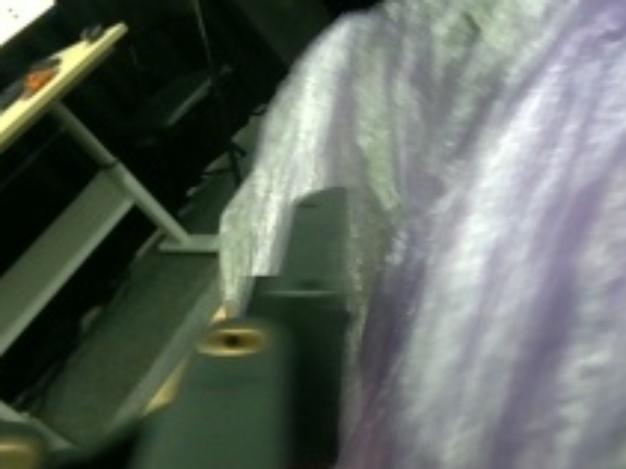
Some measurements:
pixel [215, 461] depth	0.2 ft
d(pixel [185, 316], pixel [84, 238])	1.4 ft
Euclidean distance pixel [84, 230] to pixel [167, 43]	2.3 ft
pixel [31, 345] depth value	6.8 ft
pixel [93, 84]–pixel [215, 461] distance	7.3 ft
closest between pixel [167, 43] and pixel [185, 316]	Pixel [185, 316]
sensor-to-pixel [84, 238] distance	6.8 ft
